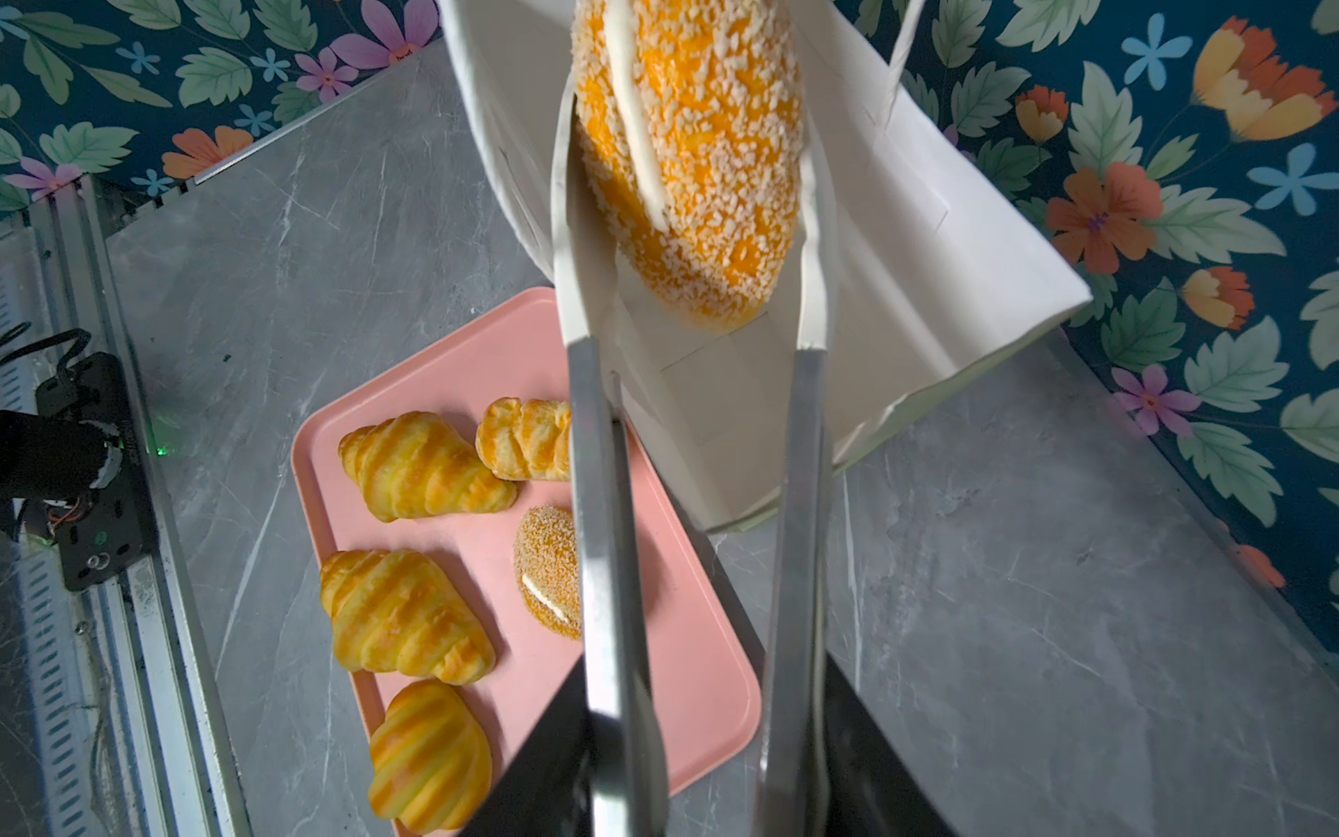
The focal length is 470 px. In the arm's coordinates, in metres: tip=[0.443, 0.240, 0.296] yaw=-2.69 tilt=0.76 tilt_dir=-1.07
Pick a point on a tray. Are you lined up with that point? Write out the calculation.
Tray: pixel (504, 356)
Spot straight below the gripper: (715, 586)
Offset right in the image ≈ -0.186 m
Offset up in the image ≈ 0.182 m
Image right, in the arm's axes = (cos(yaw), sin(yaw)) = (cos(-2.69), sin(-2.69)) = (-0.900, -0.436)
Image up, in the arm's axes = (-sin(yaw), cos(yaw)) = (0.436, -0.900)
Move = offset right * image right + offset up * image up = -0.186 * (-0.900, -0.436) + 0.182 * (0.436, -0.900) = (0.247, -0.083) m
New position = tip + move = (0.443, 0.240) + (0.247, -0.083) = (0.690, 0.157) m
Length of the move = sqrt(0.247^2 + (-0.083)^2) = 0.261 m
Lined up (within 0.02 m)? 0.261 >= 0.02, so no
